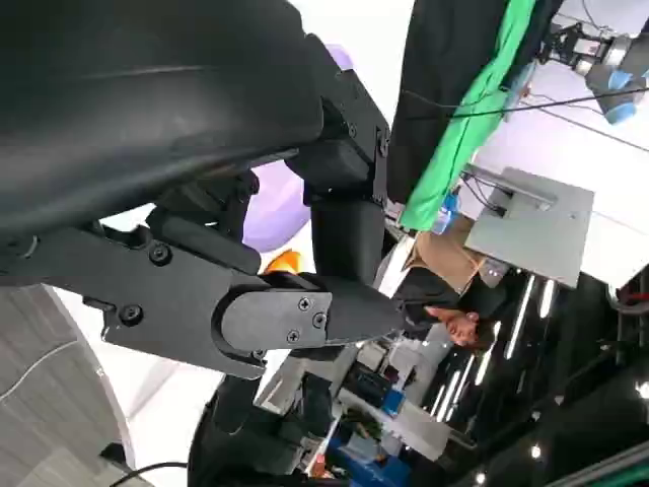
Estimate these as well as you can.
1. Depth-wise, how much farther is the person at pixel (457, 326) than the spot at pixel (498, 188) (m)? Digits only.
0.50
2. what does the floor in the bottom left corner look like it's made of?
it looks like grey wood or wood-effect planks.
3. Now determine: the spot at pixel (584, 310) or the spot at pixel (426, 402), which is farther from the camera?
spot at pixel (426, 402)
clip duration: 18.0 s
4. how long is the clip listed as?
the clip is listed as 18.0 seconds long.
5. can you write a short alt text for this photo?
a black robot gripper reaches over a white table, with a person and a cluttered workspace tilted sideways in the background.
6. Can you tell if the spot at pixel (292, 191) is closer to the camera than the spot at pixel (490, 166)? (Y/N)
Y
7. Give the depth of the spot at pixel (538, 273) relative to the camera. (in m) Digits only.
1.22
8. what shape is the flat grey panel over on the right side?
roughly rectangular
